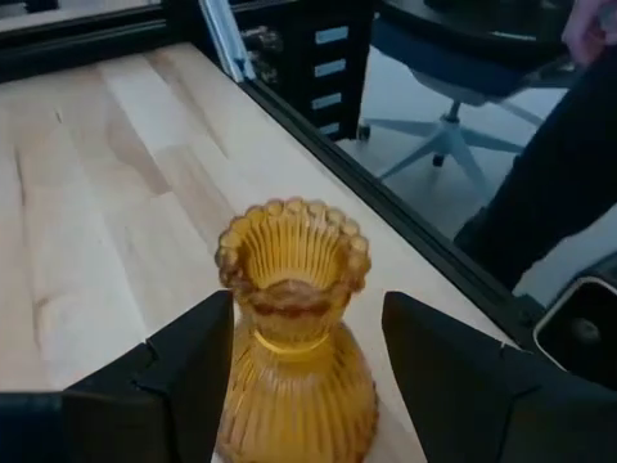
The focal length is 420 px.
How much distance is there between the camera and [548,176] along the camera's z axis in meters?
0.731

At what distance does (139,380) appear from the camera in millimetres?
59

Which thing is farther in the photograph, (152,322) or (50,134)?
(50,134)

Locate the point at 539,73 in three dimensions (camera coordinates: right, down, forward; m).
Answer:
(0.663, -0.455, 1.260)

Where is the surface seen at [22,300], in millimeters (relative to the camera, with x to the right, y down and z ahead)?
(-144, 35, 196)

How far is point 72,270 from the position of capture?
0.694 ft

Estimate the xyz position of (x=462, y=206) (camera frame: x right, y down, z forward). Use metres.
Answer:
(0.523, -0.086, 1.479)

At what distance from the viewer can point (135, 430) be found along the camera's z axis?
47 millimetres

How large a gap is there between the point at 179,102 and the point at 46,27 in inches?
7.31

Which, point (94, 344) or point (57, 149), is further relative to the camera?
point (57, 149)

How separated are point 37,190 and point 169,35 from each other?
0.255m

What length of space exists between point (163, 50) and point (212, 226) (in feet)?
0.937

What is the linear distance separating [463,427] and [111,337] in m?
0.164

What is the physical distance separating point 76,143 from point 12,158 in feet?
0.148

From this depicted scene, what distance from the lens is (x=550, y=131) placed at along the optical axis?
712 mm

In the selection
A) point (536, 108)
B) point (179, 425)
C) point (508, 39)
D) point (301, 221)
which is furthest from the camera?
point (536, 108)

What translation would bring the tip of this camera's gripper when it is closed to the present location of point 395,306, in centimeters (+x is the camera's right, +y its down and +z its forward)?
(2.0, -0.2, -0.9)

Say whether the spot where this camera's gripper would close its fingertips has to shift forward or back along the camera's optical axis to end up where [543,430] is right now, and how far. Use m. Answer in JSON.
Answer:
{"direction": "back", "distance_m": 0.054}

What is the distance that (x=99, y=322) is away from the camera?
0.191m

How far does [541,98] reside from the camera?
1.841m

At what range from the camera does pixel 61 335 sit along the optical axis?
18.4cm

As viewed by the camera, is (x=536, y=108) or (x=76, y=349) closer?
(x=76, y=349)

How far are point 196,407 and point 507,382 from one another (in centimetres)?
5.0

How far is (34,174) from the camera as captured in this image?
0.885ft

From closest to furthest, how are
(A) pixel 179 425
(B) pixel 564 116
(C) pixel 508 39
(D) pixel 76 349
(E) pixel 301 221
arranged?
(A) pixel 179 425 < (E) pixel 301 221 < (D) pixel 76 349 < (B) pixel 564 116 < (C) pixel 508 39

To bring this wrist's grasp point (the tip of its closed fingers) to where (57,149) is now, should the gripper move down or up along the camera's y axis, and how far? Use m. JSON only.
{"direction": "up", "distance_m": 0.081}

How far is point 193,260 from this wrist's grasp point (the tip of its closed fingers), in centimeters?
13.0
